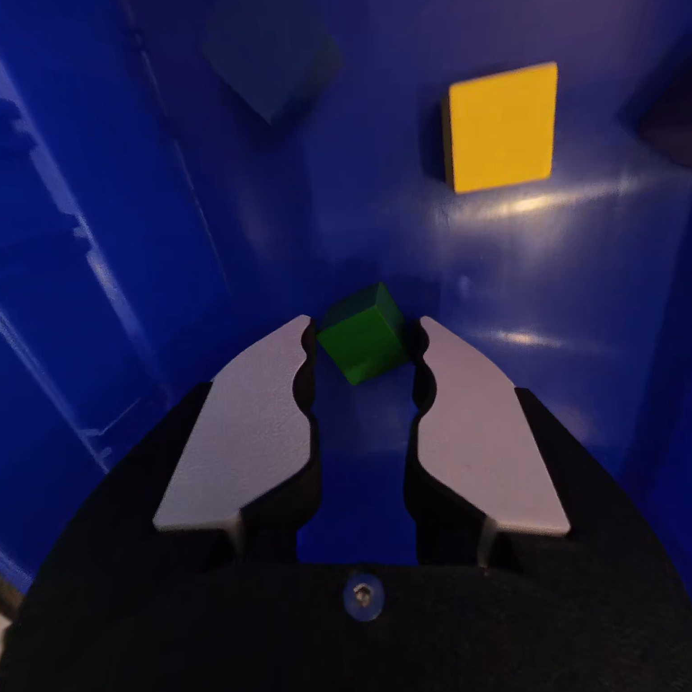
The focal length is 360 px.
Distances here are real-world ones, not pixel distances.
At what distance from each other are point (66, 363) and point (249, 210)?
7.6 cm

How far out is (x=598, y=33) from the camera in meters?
0.096

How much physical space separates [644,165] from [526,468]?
0.108 m

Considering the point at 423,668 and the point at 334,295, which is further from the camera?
the point at 334,295

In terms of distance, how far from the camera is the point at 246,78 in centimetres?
9.3

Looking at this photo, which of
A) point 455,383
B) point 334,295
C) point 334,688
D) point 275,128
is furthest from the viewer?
point 334,295

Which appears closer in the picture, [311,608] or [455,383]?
[311,608]

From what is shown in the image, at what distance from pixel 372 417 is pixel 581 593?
127mm

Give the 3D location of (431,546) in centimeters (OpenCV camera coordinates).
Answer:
(4.2, 9.7, 17.3)

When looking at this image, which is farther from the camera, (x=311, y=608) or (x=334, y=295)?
(x=334, y=295)

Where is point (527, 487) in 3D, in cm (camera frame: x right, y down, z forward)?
(3.5, 2.7, 6.7)

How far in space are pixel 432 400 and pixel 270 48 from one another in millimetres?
95

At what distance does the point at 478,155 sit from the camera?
0.093 meters

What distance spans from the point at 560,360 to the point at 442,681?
0.136 metres

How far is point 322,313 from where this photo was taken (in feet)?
0.498

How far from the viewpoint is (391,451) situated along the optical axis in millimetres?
186

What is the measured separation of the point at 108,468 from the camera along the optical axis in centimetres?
9.8

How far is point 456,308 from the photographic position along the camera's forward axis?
0.143 meters

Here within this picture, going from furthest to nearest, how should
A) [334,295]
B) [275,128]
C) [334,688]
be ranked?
[334,295], [275,128], [334,688]

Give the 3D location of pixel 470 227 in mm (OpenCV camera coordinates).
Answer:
(45, -43, 127)

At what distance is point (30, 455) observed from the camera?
82 millimetres

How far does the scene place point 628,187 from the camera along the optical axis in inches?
4.45
